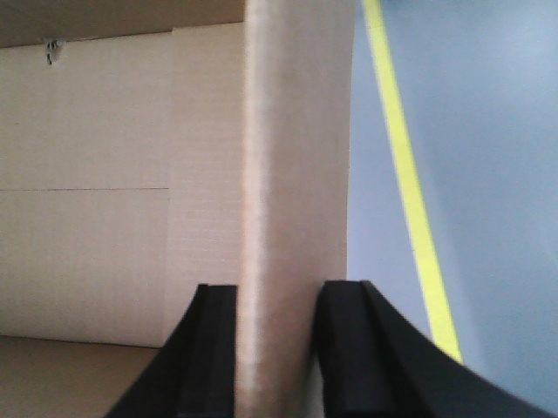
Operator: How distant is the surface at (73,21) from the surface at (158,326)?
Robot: The surface at (158,326) and the surface at (73,21) sit about 24.5 cm from each other.
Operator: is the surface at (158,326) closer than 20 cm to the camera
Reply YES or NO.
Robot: NO.
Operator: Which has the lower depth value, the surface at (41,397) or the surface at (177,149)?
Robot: Between the surface at (177,149) and the surface at (41,397), the nearer to the camera turns out to be the surface at (41,397).
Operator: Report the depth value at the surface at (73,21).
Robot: Relative to the camera, the surface at (73,21) sits at a depth of 34.1 cm.
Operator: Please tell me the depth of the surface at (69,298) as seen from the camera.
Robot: The estimated depth of the surface at (69,298) from the camera is 35.3 cm.
